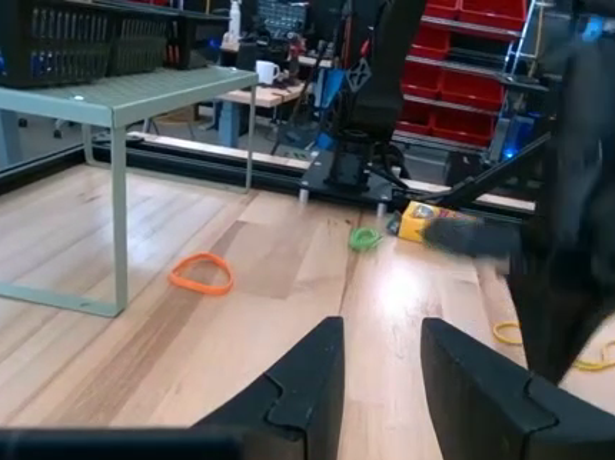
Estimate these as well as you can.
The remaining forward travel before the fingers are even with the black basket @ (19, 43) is 195 millimetres.
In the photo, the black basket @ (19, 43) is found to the left of the gripper.
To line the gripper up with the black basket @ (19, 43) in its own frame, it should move 198 millimetres to the left and 83 millimetres up.
